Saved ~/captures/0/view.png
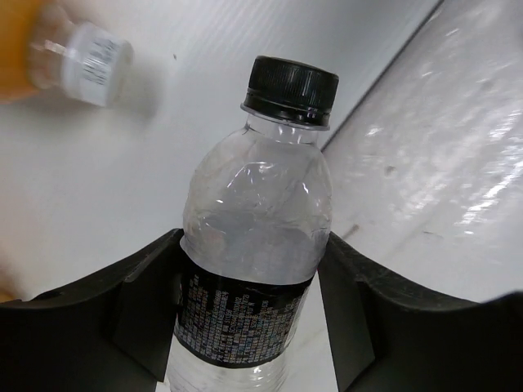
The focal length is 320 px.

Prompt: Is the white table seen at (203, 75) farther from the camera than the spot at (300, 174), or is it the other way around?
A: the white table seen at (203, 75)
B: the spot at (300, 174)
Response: A

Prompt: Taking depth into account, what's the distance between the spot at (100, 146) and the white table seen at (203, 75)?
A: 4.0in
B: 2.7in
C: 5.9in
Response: B

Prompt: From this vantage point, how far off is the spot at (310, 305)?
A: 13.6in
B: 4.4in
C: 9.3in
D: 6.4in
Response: C

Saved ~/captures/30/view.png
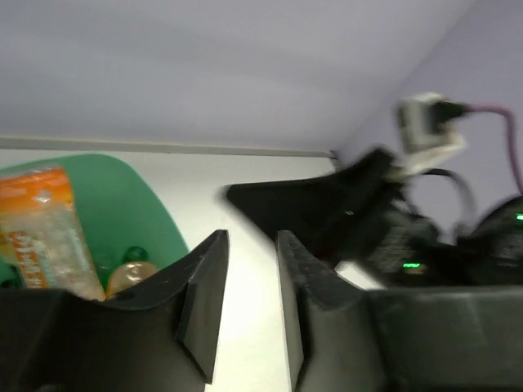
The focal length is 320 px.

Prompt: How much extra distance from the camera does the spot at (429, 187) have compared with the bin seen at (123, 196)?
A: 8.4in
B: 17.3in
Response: B

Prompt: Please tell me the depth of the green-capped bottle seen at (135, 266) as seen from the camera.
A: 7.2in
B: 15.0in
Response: B

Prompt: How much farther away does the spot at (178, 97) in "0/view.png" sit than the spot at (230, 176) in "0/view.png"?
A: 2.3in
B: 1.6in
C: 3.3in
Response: A

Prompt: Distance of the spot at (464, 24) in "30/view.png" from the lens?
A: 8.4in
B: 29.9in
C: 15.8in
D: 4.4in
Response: B

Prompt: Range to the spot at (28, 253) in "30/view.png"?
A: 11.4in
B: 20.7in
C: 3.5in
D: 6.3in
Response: A

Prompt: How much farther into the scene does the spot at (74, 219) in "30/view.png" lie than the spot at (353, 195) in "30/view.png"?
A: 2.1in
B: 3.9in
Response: B

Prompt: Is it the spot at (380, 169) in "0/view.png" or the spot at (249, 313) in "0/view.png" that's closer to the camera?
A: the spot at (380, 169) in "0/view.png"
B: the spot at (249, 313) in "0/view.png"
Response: B

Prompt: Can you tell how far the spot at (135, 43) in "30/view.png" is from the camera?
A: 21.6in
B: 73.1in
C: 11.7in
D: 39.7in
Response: A

